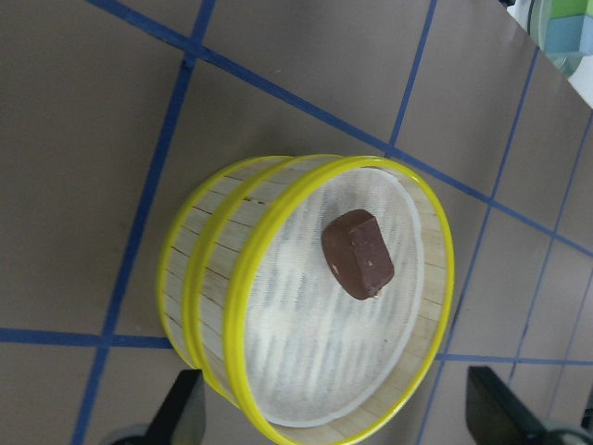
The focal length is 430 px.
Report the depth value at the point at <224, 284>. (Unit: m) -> 0.266 m
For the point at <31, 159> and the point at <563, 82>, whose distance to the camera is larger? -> The point at <563, 82>
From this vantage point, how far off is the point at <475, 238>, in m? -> 0.620 m
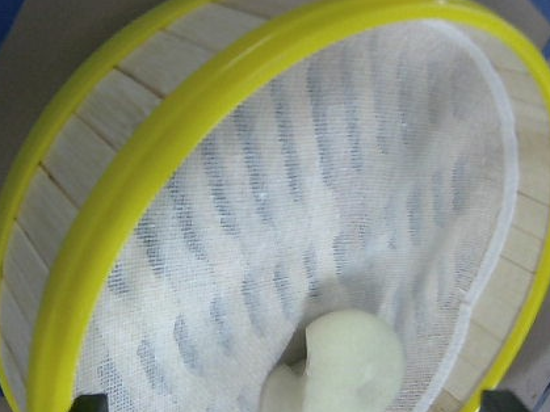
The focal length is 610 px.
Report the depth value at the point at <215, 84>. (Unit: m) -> 0.142 m
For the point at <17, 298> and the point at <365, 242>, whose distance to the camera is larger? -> The point at <365, 242>
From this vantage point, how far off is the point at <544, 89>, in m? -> 0.220 m
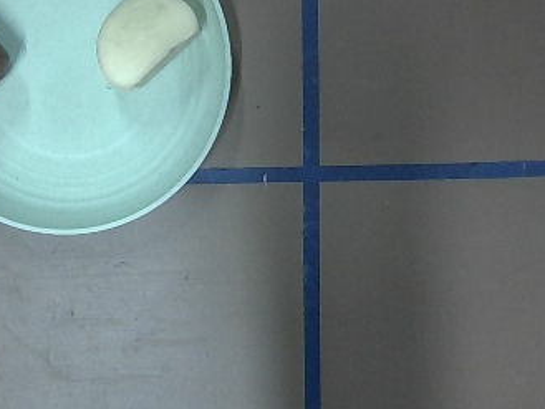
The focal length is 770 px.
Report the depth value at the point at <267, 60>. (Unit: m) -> 0.468 m
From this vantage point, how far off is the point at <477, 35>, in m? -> 0.475 m
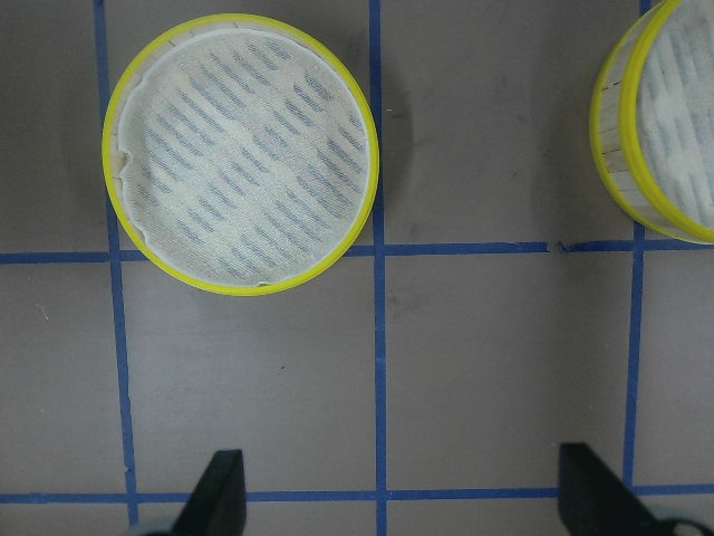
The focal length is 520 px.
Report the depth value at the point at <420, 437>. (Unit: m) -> 0.493 m
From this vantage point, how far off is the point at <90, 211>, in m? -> 0.470 m
